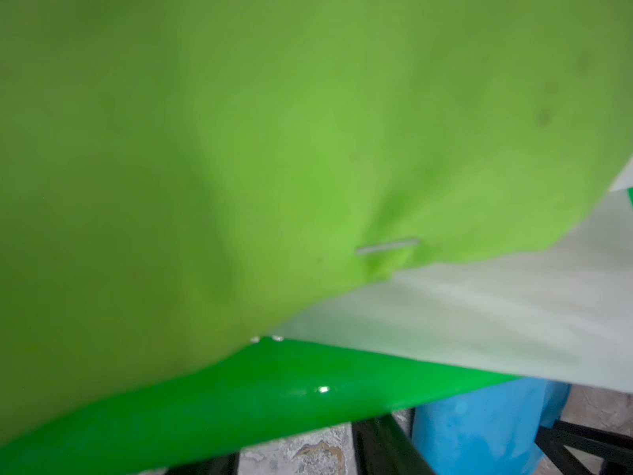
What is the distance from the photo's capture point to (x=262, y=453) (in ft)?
0.558

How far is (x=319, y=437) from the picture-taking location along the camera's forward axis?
0.619 feet

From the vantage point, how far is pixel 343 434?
0.649 feet

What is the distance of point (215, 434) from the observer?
66 mm

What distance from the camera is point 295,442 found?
180mm

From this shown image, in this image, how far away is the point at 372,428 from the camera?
0.074m
